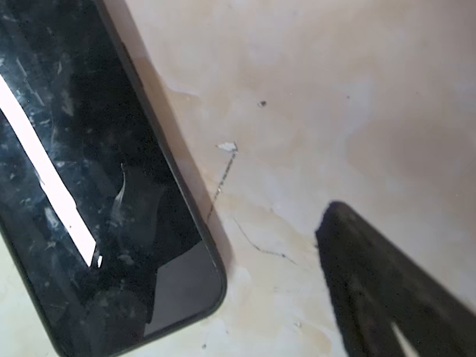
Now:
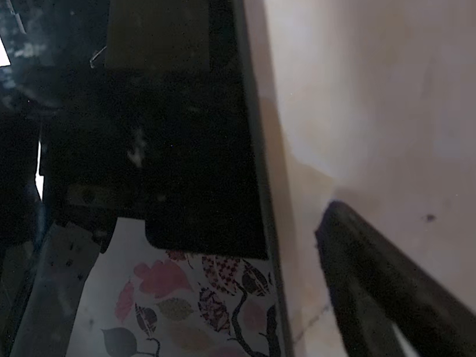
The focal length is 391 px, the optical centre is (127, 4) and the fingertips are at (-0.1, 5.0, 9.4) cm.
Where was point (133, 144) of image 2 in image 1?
[64, 102]
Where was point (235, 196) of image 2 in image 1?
[132, 118]
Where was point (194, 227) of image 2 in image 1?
[114, 144]
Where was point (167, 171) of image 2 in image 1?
[88, 114]
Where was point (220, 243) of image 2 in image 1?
[132, 150]
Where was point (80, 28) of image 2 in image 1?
[19, 43]
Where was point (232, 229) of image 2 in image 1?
[135, 139]
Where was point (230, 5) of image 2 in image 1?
[95, 7]
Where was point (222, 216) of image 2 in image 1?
[126, 129]
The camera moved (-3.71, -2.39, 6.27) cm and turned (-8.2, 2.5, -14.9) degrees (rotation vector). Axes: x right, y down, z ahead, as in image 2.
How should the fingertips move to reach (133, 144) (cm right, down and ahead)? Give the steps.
Same point in image 1: (64, 102)
Lens distortion: small
Without the rotation = (64, 102) rotated by (8.2, -2.5, 14.9) degrees = (32, 24)
Shift in y = 24 - 144 = -120 px
Pixels from centre = 24 - 4 = 20 px
Depth = (focal length · move down - pixels from centre · move ahead) / shift = (391 · (-2.39) - 20 · 6.27) / (-120) = (-934.49 - 125.4) / (-120) = -1059.89 / (-120) = 8.8 cm
Right of the camera ≈ 0.1 cm
Down from the camera ≈ 3.0 cm
Offset = (right, down, depth) - fingertips = (0.1, 3.0, 8.8) - (-0.1, 5.0, 9.4) = (0.2, -2.0, -0.6) cm
Would closing now pinch that exact spot? no
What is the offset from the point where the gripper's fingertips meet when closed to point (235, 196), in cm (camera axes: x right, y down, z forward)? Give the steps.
Same point in image 1: (132, 118)
Lens distortion: small
Without the rotation = (132, 118) rotated by (8.2, -2.5, 14.9) degrees = (94, 55)
Shift in x = 94 - 235 = -141 px
Pixels from centre = 94 - 127 = -33 px
Depth = (focal length · move right - pixels from centre · move ahead) / shift = (391 · (-3.71) - (-33) · 6.27) / (-141) = (-1450.61 - (-206.91)) / (-141) = -1243.7 / (-141) = 8.8 cm
Right of the camera ≈ 2.4 cm
Down from the camera ≈ 4.1 cm
Offset = (right, down, depth) - fingertips = (2.4, 4.1, 8.8) - (-0.1, 5.0, 9.4) = (2.5, -0.9, -0.6) cm
Would closing now pinch that exact spot? maybe
